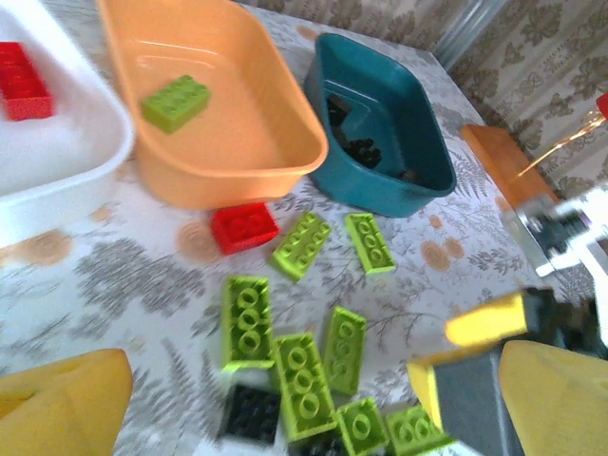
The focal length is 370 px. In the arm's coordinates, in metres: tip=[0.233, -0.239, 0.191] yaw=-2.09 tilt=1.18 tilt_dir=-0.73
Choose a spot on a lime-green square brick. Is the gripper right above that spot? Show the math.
Lime-green square brick: pixel (182, 99)
Spot straight below the gripper: (181, 453)
Error right in the picture ~ -0.062 m
Error up in the picture ~ 0.277 m
Picture right, in the arm's axes = (cos(yaw), sin(yaw)) = (cos(-2.09), sin(-2.09)) = (-0.496, -0.868)
Picture up, in the arm's axes = (-sin(yaw), cos(yaw)) = (0.868, -0.496)
Move = error right * picture right + error up * picture up = -0.062 * (-0.496, -0.868) + 0.277 * (0.868, -0.496) = (0.271, -0.084) m
Target = tip + move = (0.233, -0.239) + (0.271, -0.084) = (0.504, -0.323) m
Distance to move = sqrt(0.271**2 + (-0.084)**2) = 0.284 m
Lined up (within 0.02 m)? 0.284 >= 0.02, so no
